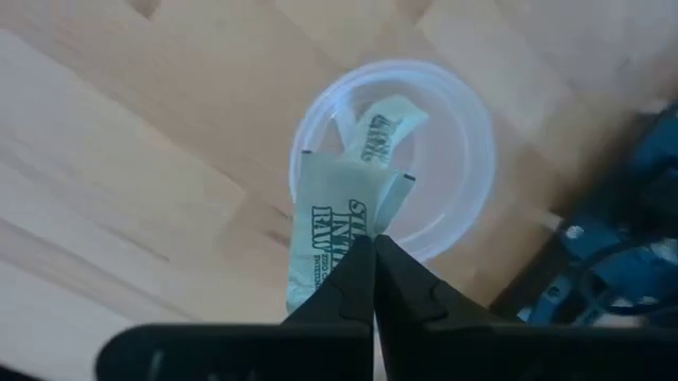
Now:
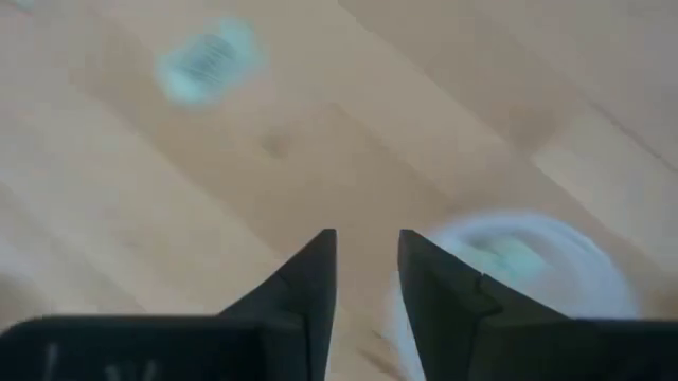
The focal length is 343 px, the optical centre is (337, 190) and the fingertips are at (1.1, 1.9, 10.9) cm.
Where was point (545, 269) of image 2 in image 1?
[426, 122]
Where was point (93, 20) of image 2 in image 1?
out of view
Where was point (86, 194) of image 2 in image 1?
out of view
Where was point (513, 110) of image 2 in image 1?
out of view
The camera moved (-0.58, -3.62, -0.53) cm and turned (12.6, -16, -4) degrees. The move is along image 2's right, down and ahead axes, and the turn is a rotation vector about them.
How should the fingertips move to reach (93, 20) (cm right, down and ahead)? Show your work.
Same point in image 1: out of view, so can't triangulate
Depth ≈ 22.7 cm
Right of the camera ≈ -16.4 cm
Down from the camera ≈ -11.4 cm
From the fingertips = (right, down, depth) - fingertips = (-16.4, -11.4, 22.7) - (1.1, 1.9, 10.9) = (-17.5, -13.3, 11.8) cm
Between the fingers? no
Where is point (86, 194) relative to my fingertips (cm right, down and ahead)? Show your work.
Same point in image 1: out of view, so can't triangulate
Depth ≈ 23.9 cm
Right of the camera ≈ -17.7 cm
Down from the camera ≈ 0.3 cm
From the fingertips = (right, down, depth) - fingertips = (-17.7, 0.3, 23.9) - (1.1, 1.9, 10.9) = (-18.8, -1.6, 13.0) cm
Between the fingers? no
